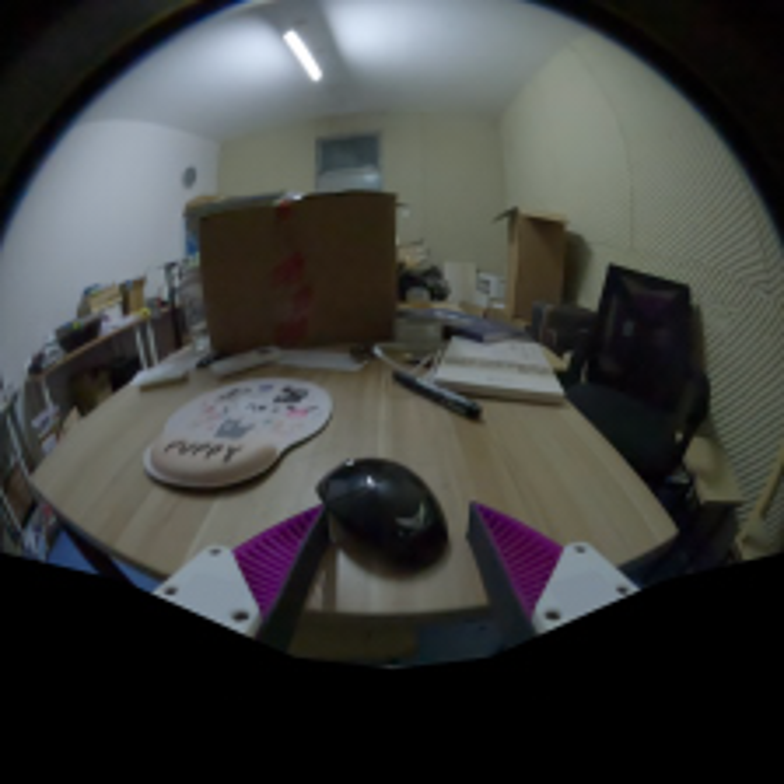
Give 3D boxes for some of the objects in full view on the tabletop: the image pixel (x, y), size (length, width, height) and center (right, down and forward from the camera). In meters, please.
black computer mouse: [386, 505]; [0.083, 0.055, 0.037]; [-0.005, 0.078, 0.189] m

